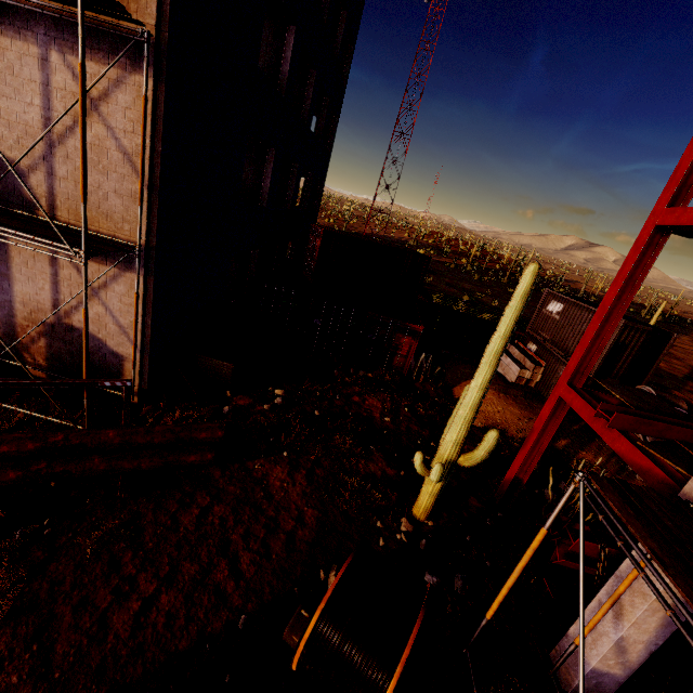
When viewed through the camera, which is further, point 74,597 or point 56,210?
point 56,210

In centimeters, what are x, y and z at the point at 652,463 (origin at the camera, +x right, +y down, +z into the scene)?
(490, 188, 555)

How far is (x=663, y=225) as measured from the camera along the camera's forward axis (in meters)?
7.01

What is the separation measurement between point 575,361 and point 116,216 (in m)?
11.0

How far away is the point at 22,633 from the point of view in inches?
187

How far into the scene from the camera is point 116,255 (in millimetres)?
8125

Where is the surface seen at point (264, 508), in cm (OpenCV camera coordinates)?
(-179, 355, 759)

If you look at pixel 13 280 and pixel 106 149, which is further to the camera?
pixel 13 280

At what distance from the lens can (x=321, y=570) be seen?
6.64 m

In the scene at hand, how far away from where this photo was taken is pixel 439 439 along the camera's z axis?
1213 cm

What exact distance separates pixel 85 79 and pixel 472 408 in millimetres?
8825

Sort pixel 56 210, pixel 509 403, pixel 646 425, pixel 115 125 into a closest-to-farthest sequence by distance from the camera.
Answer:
pixel 646 425 → pixel 115 125 → pixel 56 210 → pixel 509 403

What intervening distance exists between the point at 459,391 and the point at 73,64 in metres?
15.9

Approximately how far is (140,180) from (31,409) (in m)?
5.88

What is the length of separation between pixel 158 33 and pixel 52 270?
5743 millimetres

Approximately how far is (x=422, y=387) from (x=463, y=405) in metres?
8.15

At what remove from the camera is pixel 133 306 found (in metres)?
8.54

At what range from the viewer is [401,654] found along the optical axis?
3969 millimetres

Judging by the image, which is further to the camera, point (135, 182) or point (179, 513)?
point (135, 182)

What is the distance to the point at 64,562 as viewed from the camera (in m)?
5.65

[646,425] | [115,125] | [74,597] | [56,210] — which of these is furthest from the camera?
[56,210]

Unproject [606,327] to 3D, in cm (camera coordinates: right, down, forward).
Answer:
(587, -43, 782)

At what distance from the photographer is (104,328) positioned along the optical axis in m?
8.83
